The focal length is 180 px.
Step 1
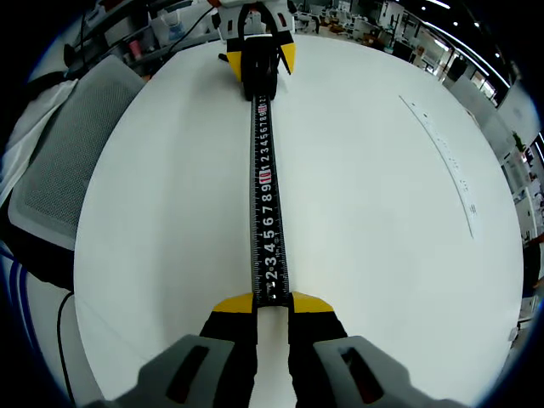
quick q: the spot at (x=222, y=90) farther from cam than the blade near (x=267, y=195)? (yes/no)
Yes.
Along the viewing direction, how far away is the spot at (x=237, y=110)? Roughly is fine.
The depth is 20 centimeters.
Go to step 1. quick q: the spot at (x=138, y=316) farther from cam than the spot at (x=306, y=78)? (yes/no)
No.
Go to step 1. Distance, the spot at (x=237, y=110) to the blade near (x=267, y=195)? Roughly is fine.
Best guess: 14 centimeters.
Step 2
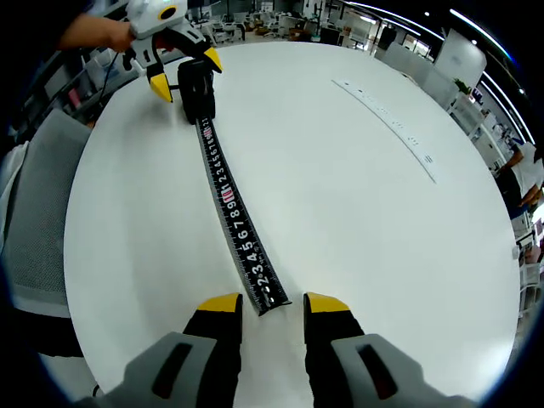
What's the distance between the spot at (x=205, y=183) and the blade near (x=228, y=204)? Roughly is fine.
Roughly 4 centimeters.
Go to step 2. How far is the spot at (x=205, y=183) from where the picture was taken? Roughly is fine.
Approximately 17 centimeters.
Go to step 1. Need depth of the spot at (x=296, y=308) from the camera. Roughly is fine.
I'd estimate 8 centimeters.
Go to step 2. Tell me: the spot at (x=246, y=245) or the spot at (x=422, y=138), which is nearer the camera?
The spot at (x=246, y=245), by the look of it.
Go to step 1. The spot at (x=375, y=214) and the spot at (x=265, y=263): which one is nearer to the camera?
The spot at (x=265, y=263) is closest.
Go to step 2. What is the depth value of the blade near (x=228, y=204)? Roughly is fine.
The depth is 15 centimeters.
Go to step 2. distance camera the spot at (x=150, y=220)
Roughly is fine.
Somewhere near 15 centimeters.
